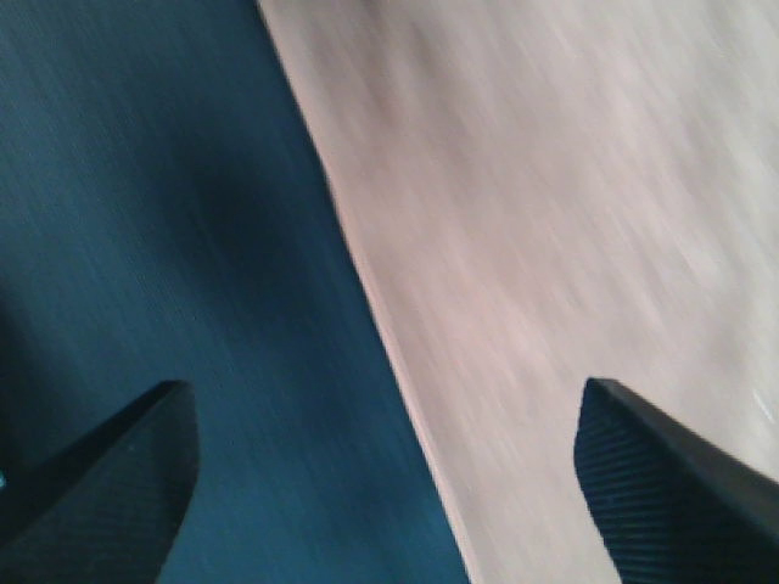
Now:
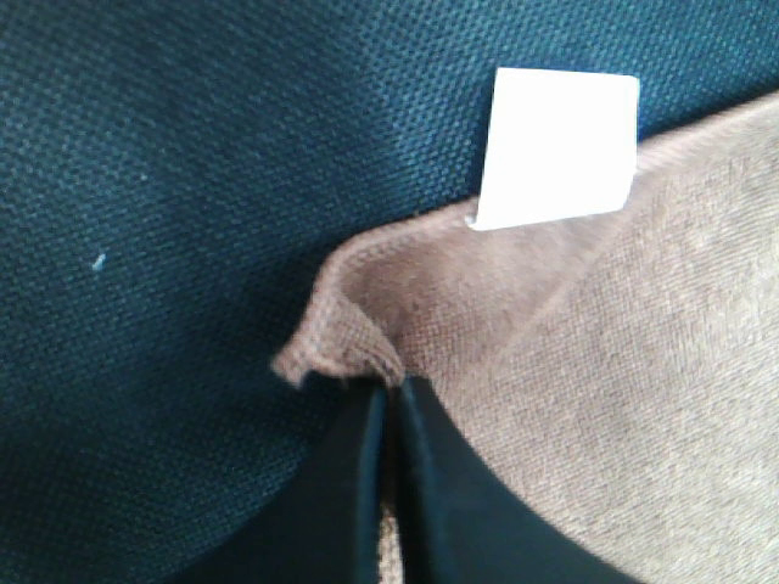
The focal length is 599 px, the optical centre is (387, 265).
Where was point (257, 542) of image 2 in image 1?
on the gripper
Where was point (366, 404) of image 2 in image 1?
on the gripper
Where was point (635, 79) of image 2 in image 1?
out of view
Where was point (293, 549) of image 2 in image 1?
on the gripper
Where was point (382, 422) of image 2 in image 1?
on the gripper
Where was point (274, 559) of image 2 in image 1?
on the gripper
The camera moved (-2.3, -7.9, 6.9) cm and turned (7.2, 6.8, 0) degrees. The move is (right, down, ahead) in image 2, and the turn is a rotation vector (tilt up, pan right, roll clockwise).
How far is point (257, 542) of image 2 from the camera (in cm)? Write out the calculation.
In image 1: it moves with the camera, so can't triangulate
Depth by eye ≈ 6.6 cm
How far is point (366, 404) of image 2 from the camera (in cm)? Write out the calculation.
In image 1: it moves with the camera, so can't triangulate
Depth by eye ≈ 10.3 cm
